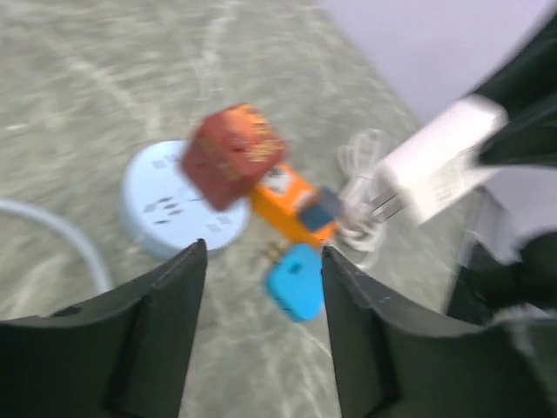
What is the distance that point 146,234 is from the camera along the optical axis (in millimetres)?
245

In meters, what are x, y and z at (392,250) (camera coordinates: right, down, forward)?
(0.148, 0.050, 0.434)

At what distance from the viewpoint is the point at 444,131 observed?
0.566 feet

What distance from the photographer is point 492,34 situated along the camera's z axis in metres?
0.563

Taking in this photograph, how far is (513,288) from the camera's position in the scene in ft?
1.428

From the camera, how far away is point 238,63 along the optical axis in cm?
43.5

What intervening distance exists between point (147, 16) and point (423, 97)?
51.9 cm

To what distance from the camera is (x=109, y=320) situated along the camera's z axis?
6.6cm

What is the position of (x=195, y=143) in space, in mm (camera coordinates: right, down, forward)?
(-59, -49, 245)

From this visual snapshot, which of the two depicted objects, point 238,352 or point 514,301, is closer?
point 238,352

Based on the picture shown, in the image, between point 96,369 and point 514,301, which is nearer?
point 96,369

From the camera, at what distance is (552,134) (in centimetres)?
16.8

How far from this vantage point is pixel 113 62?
32.7 cm

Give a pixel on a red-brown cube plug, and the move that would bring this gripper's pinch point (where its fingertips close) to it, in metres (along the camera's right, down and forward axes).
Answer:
[231,155], offset (-0.026, -0.056, 0.086)

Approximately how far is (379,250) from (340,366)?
0.331m

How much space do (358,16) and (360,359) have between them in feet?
2.377

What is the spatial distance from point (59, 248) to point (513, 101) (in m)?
0.299

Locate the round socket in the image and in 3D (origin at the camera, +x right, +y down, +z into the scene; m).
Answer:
(157, 208), at (-0.089, -0.002, 0.252)
